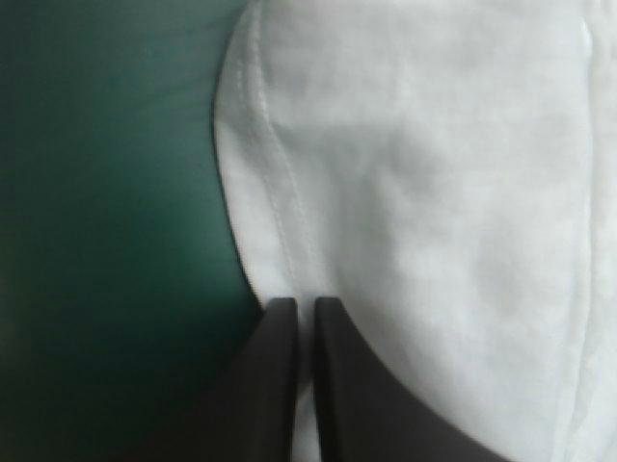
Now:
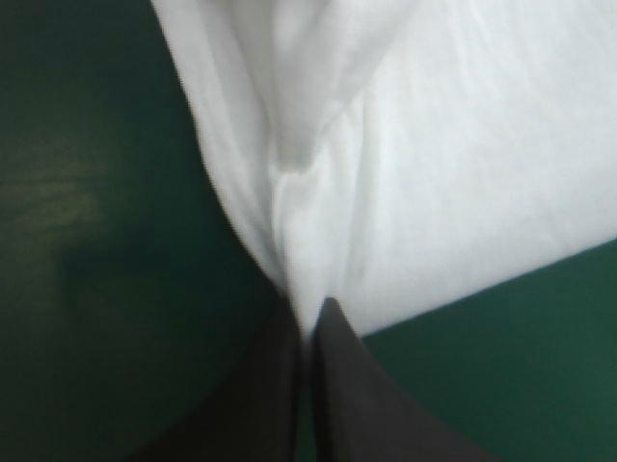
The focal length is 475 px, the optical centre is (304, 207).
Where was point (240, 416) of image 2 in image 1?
on the gripper
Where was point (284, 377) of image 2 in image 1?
on the gripper
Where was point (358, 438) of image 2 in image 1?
on the gripper
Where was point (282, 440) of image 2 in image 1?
on the gripper
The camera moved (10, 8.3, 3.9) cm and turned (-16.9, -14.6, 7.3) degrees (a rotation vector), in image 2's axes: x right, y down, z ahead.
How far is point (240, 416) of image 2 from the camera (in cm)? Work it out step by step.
Same point in image 1: it moves with the camera, so can't triangulate
Estimated depth ≈ 6.9 cm
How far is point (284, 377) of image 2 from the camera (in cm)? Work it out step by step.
Same point in image 1: it moves with the camera, so can't triangulate
Estimated depth ≈ 8.2 cm
